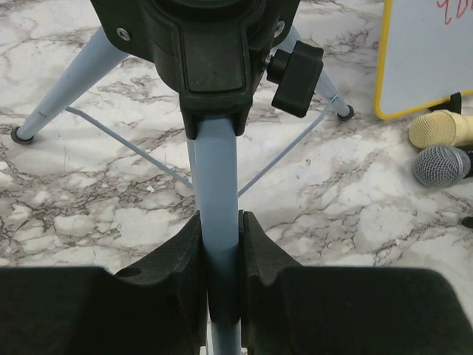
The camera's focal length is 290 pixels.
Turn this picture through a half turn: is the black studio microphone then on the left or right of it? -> left
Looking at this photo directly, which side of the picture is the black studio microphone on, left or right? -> right
